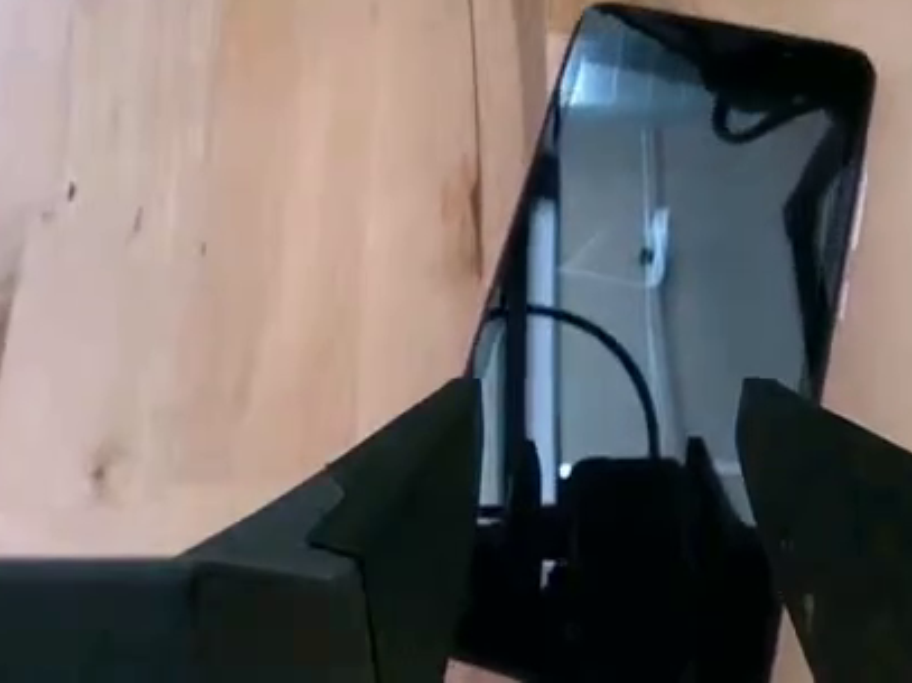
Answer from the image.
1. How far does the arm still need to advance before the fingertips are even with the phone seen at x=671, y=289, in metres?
0.057
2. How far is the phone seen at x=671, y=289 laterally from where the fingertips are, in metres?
0.017 right
